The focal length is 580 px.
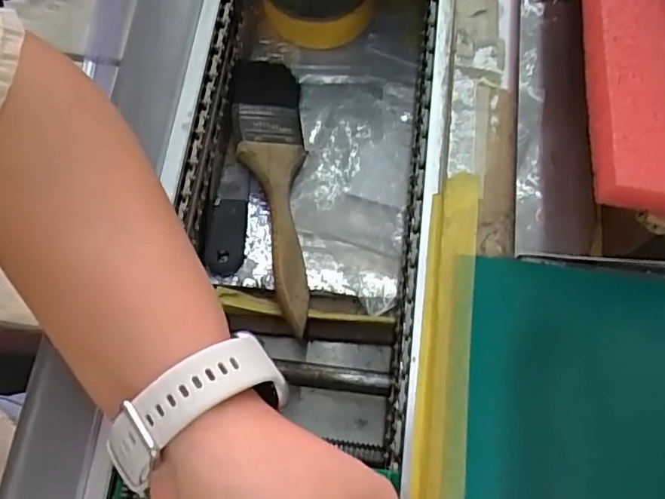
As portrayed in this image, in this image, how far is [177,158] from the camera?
1.036 feet

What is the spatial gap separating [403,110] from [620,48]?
0.161 metres

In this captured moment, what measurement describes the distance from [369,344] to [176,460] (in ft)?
0.675

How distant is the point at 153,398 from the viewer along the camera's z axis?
20.0cm

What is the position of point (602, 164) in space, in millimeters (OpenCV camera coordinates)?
(127, -40, 273)

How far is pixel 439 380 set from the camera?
0.270 meters

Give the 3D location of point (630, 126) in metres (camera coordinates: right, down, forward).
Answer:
(0.139, -0.058, 0.270)

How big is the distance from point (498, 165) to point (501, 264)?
5.5 cm

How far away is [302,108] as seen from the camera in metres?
0.423

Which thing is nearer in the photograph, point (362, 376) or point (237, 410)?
point (237, 410)

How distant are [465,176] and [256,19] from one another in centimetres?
24.7

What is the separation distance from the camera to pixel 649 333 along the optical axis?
278mm

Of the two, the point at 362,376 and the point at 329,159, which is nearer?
the point at 362,376

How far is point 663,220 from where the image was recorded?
0.277 metres

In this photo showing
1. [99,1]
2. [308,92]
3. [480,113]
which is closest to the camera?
[480,113]

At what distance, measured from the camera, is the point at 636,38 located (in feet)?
0.959

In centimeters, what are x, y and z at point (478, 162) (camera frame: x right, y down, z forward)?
(7.7, -4.6, 30.5)

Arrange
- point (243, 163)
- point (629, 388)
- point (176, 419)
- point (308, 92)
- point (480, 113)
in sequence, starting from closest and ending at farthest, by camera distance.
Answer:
1. point (176, 419)
2. point (629, 388)
3. point (480, 113)
4. point (243, 163)
5. point (308, 92)

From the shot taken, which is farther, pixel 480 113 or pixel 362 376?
pixel 362 376

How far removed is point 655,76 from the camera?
0.284 meters

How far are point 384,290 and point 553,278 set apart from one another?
12.2cm

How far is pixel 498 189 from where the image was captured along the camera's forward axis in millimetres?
300

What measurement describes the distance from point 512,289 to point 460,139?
8.6 cm
